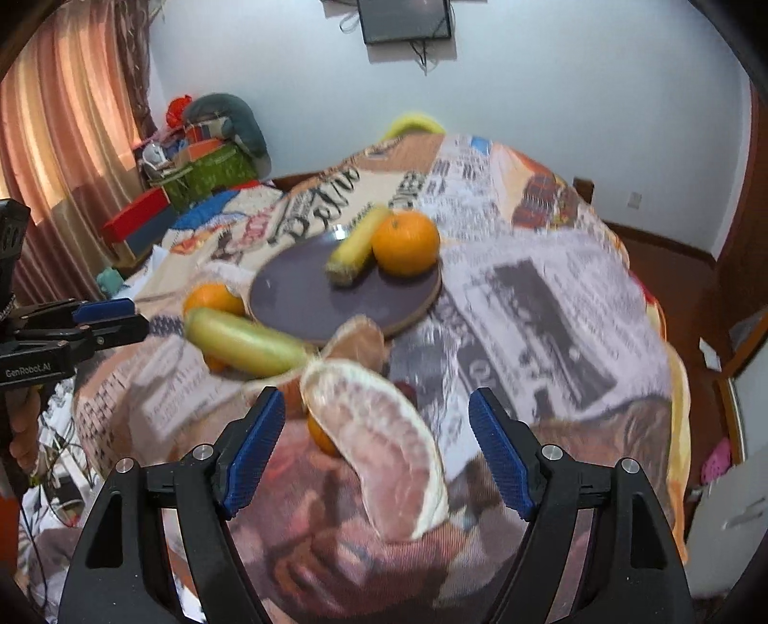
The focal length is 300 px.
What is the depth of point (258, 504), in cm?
14.7
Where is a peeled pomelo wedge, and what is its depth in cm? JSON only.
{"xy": [372, 423], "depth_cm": 15.3}
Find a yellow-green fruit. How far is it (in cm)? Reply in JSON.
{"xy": [262, 352], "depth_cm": 19.9}
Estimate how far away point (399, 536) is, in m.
0.12
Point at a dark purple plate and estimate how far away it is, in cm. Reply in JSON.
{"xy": [292, 297], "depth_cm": 29.3}
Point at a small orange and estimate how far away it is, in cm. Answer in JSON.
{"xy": [406, 243], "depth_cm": 26.1}
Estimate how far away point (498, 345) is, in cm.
22.0
